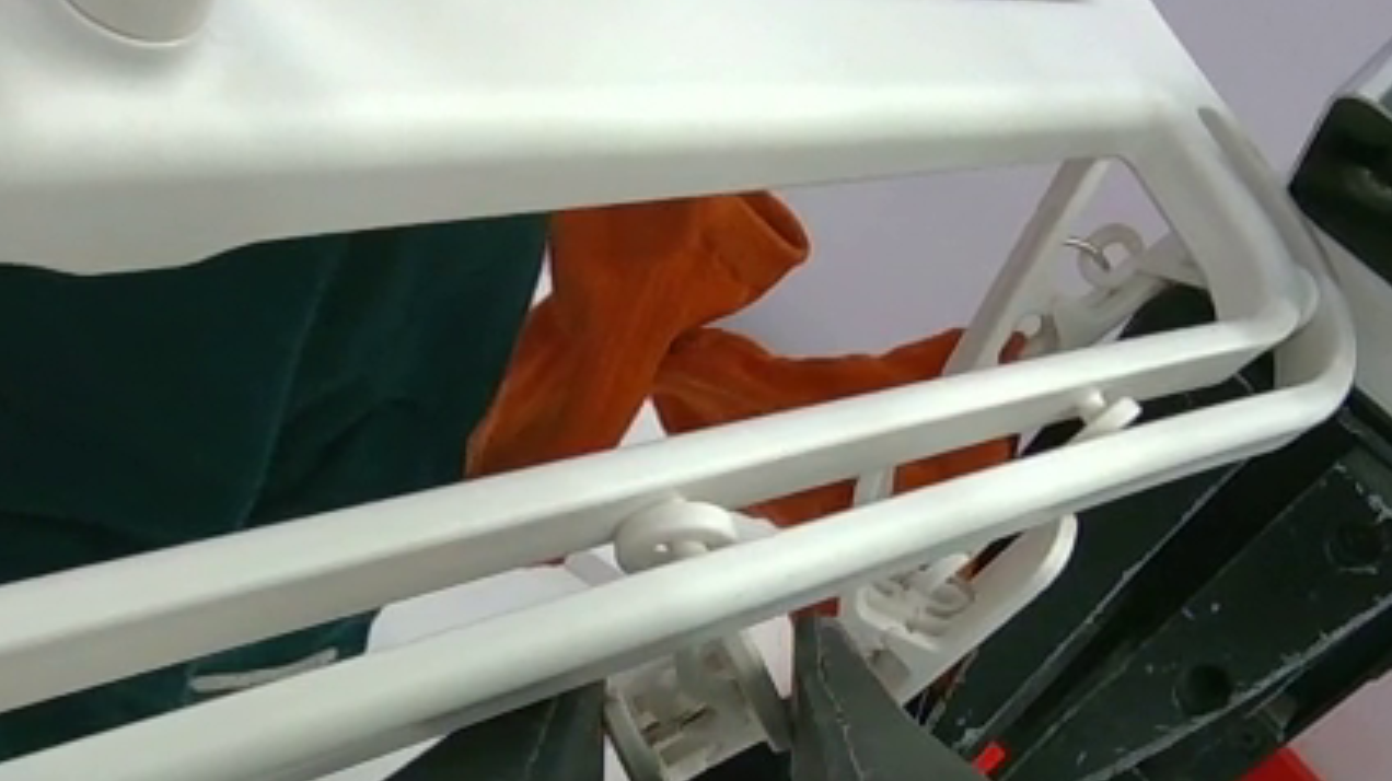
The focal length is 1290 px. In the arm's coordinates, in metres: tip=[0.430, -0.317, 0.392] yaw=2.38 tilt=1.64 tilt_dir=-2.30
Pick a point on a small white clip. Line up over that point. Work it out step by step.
Small white clip: at (687, 713)
Where the gripper would land: (694, 652)
Offset right in the image ≈ 0.003 m
Offset up in the image ≈ -0.003 m
Image right, in the arm's axes = (cos(yaw), sin(yaw)) = (cos(2.38), sin(2.38)) = (-0.724, 0.690)
Image up, in the arm's axes = (-sin(yaw), cos(yaw)) = (-0.690, -0.724)
Move = offset right × image right + offset up × image up = 0.003 × (-0.724, 0.690) + (-0.003) × (-0.690, -0.724) = (0.000, 0.004) m
New position = tip + move = (0.430, -0.317) + (0.000, 0.004) = (0.430, -0.313) m
Length of the move = √(0.000² + 0.004²) = 0.004 m
Lined up already (within 0.02 m)? 0.004 < 0.02, so yes
